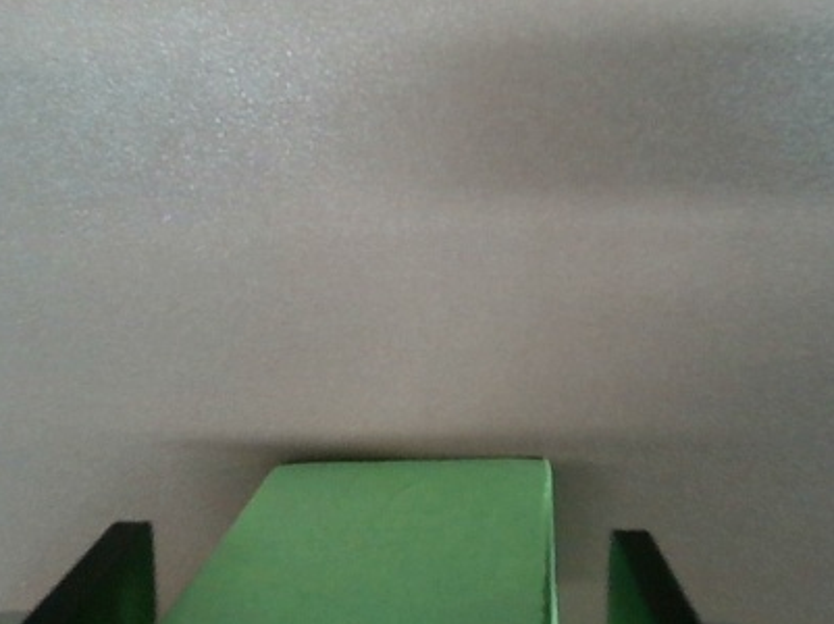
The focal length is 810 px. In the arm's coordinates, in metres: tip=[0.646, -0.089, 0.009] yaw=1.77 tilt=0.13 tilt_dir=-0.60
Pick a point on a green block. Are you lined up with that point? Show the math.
Green block: at (365, 604)
Going straight down, the gripper lands at: (382, 573)
Error right in the image ≈ 0.004 m
Error up in the image ≈ 0.018 m (as if seen from straight overhead; perspective puts the point's pixel below the landing spot)
Image right, in the arm's axes = (cos(yaw), sin(yaw)) = (cos(1.77), sin(1.77)) = (-0.198, 0.980)
Image up, in the arm's axes = (-sin(yaw), cos(yaw)) = (-0.980, -0.198)
Move = error right * image right + error up * image up = 0.004 * (-0.198, 0.980) + 0.018 * (-0.980, -0.198) = (-0.018, 0.000) m
Goal = tip + move = (0.646, -0.089) + (-0.018, 0.000) = (0.628, -0.089) m
Distance to move = sqrt((-0.018)^2 + 0.000^2) = 0.018 m
Lined up (within 0.02 m)? 0.018 < 0.02, so yes
